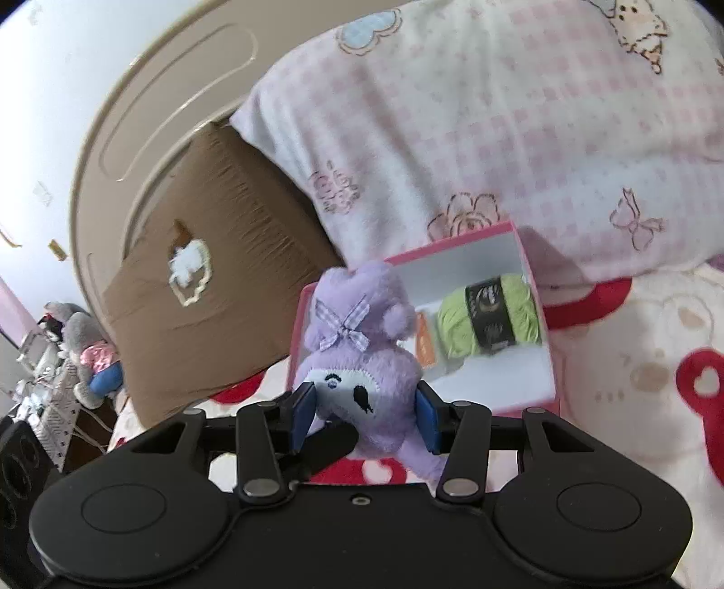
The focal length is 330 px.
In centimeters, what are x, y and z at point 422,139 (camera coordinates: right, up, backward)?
(6.9, 19.0, -33.1)

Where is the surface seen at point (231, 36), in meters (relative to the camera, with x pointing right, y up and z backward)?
(-0.174, 0.377, -0.318)

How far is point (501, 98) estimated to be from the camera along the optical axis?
0.27 metres

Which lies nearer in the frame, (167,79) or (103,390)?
(167,79)

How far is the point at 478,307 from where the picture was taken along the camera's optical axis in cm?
34.4

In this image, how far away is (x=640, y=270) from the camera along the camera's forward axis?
0.30 m

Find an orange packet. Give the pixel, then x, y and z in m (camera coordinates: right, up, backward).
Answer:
(426, 344), at (0.081, -0.037, -0.403)

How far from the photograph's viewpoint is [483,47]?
0.24 metres

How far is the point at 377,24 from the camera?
0.852 feet

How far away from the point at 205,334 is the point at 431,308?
1.241 feet

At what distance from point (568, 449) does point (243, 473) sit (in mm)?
77

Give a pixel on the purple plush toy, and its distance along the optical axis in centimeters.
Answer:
(358, 344), 13.9 centimeters

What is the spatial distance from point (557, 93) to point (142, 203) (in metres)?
0.70

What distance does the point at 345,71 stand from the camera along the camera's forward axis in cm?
29.3

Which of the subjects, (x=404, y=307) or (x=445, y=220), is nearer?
(x=404, y=307)

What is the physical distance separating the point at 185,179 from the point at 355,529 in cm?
52.8

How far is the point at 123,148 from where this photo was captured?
1.470 feet

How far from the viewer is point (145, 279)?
1.910ft

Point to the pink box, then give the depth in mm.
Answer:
[526, 369], 351 mm

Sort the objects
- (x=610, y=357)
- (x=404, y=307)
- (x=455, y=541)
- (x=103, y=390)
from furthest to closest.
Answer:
(x=103, y=390) > (x=610, y=357) > (x=404, y=307) > (x=455, y=541)
